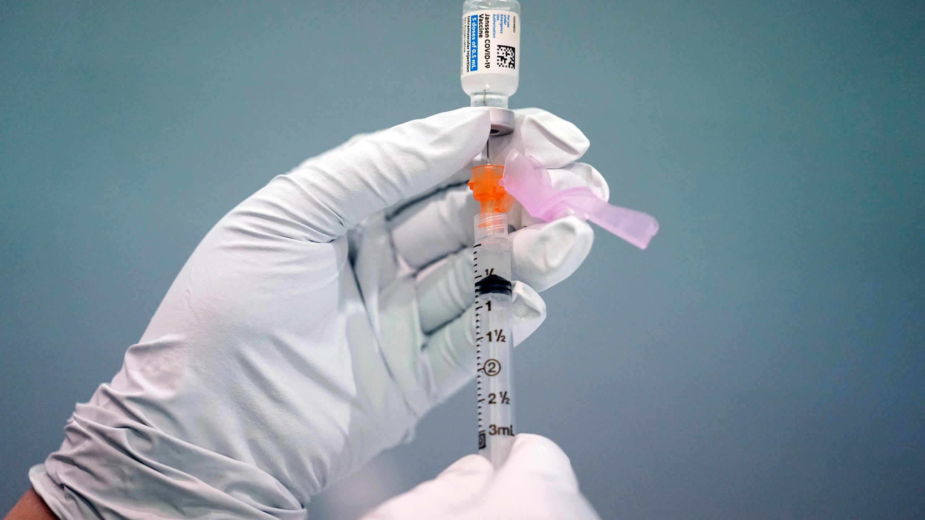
Q1. What's the depth to the syringe seen at (x=494, y=315)? Tell me briefly.
A1. Depth: 207 mm.

Q2. Confirm or deny: the white latex glove seen at (x=313, y=330) is wider than 100 mm. Return a boolean.
A2. False

Q3. The length of the pink needle safety guard seen at (x=571, y=202) is what? Tell me briefly.
A3. Around 43 mm long.

Q4. I'd like to know the width of the vaccine label seen at (x=490, y=43). Tell me briefly.
A4. Looks like 17 mm.

Q5. From this vantage point, how far off is the pink needle safety guard seen at (x=571, y=202)? Tell me briefly.
A5. That's 204 mm.

